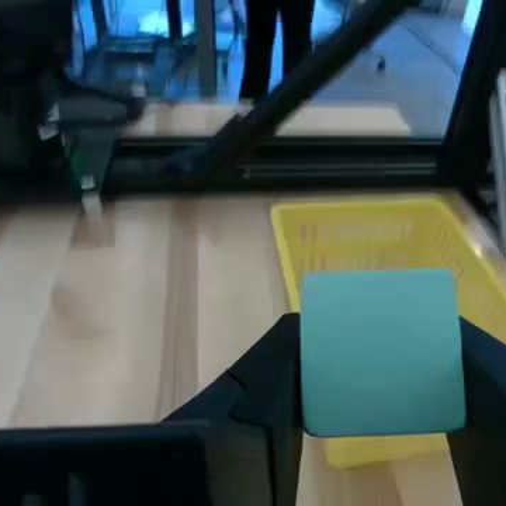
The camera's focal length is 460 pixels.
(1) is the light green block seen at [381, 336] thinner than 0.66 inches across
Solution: No.
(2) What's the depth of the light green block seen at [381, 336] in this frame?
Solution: 3.4 inches.
